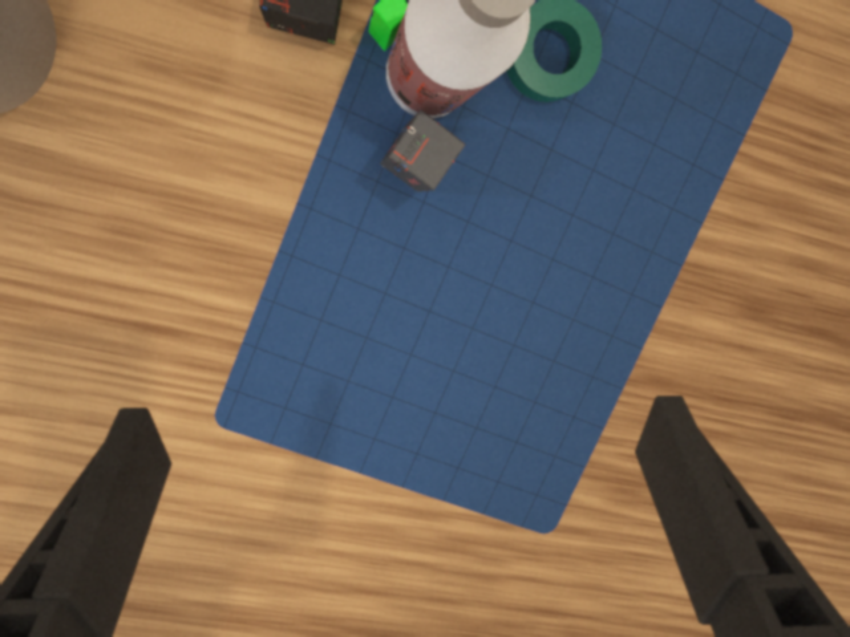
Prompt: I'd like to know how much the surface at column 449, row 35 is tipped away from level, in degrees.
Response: ~68°

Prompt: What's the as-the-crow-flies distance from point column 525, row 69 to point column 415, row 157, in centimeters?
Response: ~10.9cm

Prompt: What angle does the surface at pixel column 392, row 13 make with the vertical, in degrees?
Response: ~89°

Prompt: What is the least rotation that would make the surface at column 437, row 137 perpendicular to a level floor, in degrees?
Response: ~90°

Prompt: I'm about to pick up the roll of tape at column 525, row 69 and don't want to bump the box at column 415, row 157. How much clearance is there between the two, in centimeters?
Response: ~6.4cm

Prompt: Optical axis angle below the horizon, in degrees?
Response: ~76°

